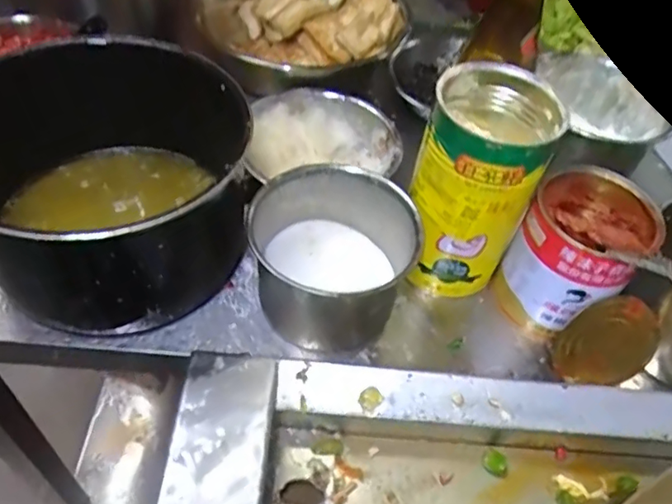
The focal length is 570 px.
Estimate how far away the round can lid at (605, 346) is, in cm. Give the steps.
Edges: (551, 341), (658, 341)
Actual size ≈ 8.7 cm
Size in the image = 658 - 551 = 107 px
Depth = focal length × actual size / size in the image = 570 × 8.7 / 107 = 46.3 cm
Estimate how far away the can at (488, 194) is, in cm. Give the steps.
Edges: (524, 69), (415, 286)
Actual size ≈ 20.6 cm
Size in the image = √((524 - 415)² + (286 - 69)²) = 243 px
Depth = focal length × actual size / size in the image = 570 × 20.6 / 243 = 48.3 cm
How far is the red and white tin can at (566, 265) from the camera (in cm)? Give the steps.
Edges: (634, 182), (508, 316)
Actual size ≈ 15.8 cm
Size in the image = √((634 - 508)² + (316 - 182)²) = 184 px
Depth = focal length × actual size / size in the image = 570 × 15.8 / 184 = 48.9 cm
